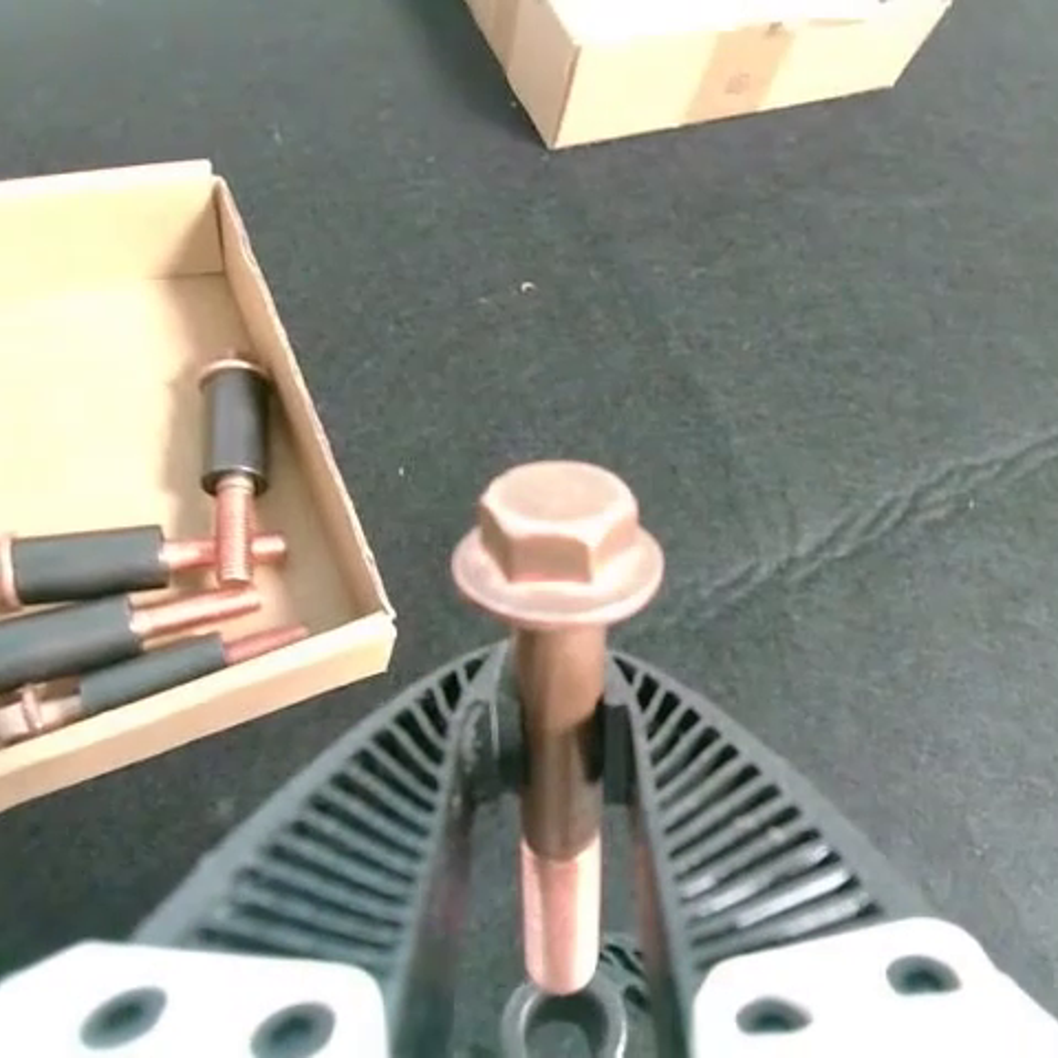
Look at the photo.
the smooth black tubular sleeve at column 71, row 567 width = 1.8cm
